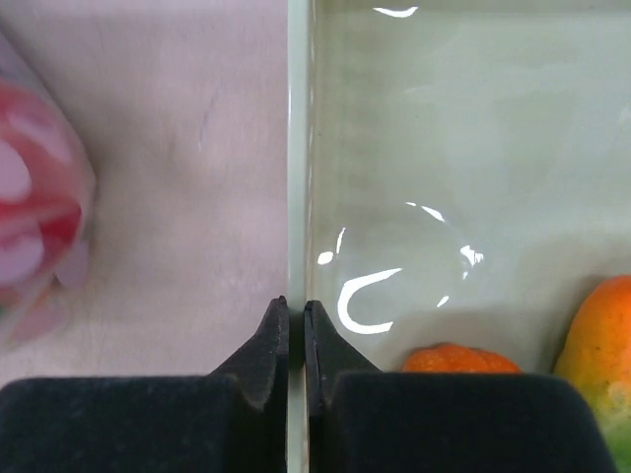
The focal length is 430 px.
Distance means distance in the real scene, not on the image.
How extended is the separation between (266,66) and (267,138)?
3.5 centimetres

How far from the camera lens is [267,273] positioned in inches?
9.59

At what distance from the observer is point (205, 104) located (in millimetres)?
221

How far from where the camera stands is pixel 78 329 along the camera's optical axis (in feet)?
0.874

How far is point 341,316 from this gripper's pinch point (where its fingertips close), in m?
0.088

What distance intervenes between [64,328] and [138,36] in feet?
0.600

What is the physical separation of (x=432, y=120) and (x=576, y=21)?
72 mm

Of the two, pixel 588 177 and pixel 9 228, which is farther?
pixel 588 177

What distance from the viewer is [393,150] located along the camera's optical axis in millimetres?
207

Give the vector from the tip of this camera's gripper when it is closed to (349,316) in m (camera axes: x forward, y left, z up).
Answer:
(0.084, -0.024, -0.015)

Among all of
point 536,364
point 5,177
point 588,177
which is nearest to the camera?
point 5,177

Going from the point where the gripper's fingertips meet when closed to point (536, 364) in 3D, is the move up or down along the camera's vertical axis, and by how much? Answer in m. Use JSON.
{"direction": "down", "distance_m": 0.041}

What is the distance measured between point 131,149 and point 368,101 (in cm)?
13.0

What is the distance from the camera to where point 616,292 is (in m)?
0.192

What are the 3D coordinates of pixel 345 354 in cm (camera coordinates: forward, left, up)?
(9.6, -0.7, -2.6)

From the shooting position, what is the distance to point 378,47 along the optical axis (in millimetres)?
196

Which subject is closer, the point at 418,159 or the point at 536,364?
the point at 418,159

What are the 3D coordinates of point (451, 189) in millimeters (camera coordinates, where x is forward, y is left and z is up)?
(211, -66, 23)

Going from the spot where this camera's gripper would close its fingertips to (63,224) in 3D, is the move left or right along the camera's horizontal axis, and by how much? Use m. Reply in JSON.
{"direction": "left", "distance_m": 0.096}

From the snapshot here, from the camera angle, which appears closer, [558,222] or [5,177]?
[5,177]

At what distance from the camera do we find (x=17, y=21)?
21.8 cm

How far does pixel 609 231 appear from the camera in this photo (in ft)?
0.692

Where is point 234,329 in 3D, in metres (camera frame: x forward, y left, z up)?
(0.255, 0.049, -0.056)

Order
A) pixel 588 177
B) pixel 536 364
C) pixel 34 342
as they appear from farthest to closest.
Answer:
pixel 34 342
pixel 536 364
pixel 588 177

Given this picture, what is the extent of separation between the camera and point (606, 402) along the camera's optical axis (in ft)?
0.599

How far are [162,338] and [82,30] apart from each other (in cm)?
17.8

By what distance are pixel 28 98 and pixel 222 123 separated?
0.090 metres
